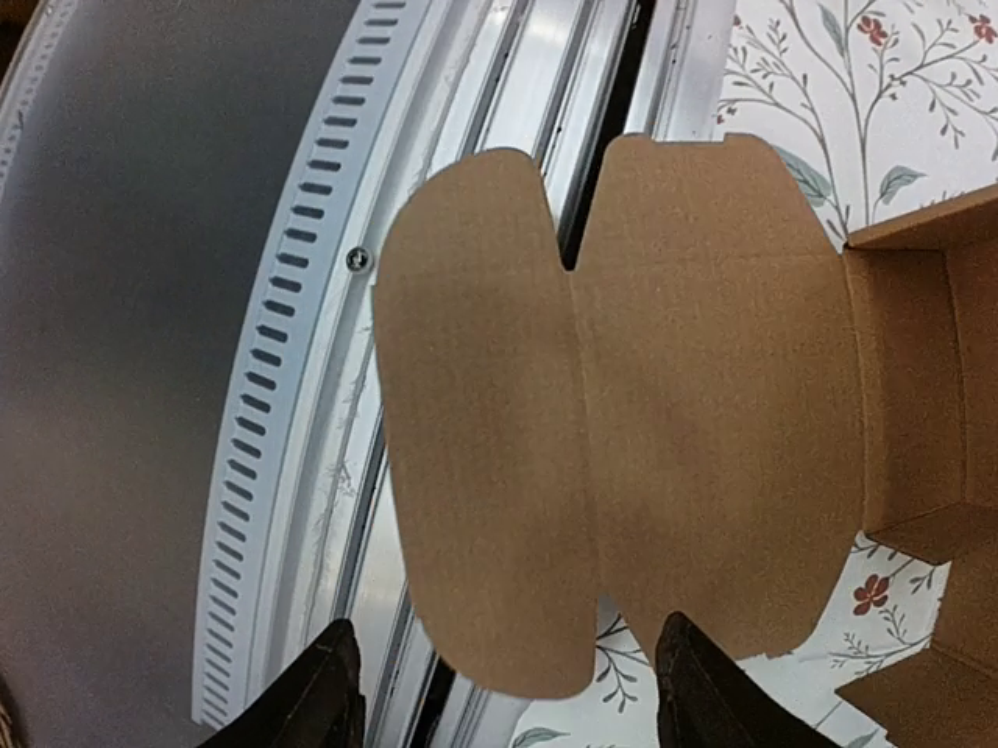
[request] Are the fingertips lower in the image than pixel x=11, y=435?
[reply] yes
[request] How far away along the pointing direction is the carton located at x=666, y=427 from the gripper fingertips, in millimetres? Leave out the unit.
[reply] 79
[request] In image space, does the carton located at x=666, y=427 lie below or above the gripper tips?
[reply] above
